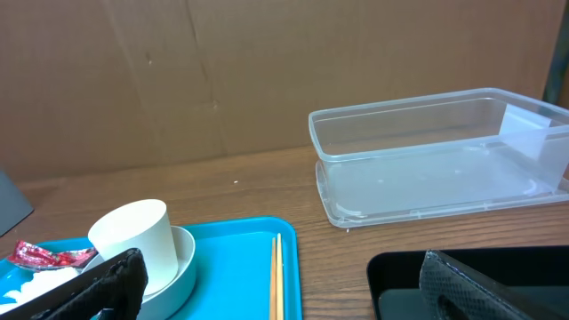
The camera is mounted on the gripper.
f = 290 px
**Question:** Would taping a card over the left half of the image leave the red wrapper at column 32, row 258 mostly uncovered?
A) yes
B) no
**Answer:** B

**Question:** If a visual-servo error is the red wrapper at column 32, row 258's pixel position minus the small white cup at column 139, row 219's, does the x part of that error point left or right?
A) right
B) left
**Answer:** B

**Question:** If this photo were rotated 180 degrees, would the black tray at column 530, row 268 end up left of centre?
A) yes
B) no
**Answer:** A

